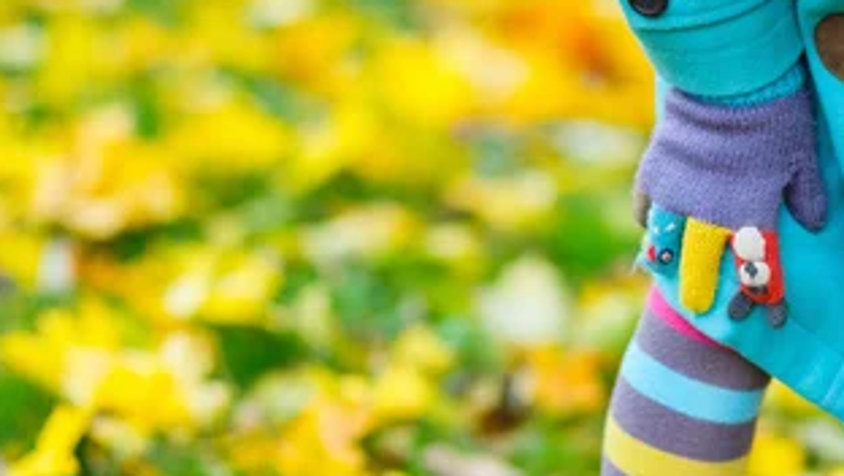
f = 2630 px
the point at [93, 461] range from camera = 157cm
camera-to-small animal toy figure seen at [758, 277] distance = 117cm
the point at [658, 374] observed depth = 123cm
